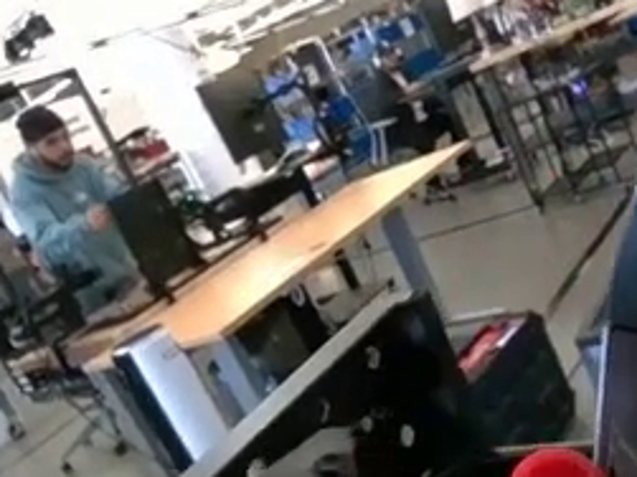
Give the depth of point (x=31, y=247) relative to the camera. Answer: 355.9 cm
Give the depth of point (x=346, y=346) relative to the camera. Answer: 21.3 cm
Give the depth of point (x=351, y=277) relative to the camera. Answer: 516.2 cm
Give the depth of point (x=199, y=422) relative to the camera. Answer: 245.1 cm
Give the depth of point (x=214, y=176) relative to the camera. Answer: 460.0 cm
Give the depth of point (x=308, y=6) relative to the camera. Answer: 567.1 cm
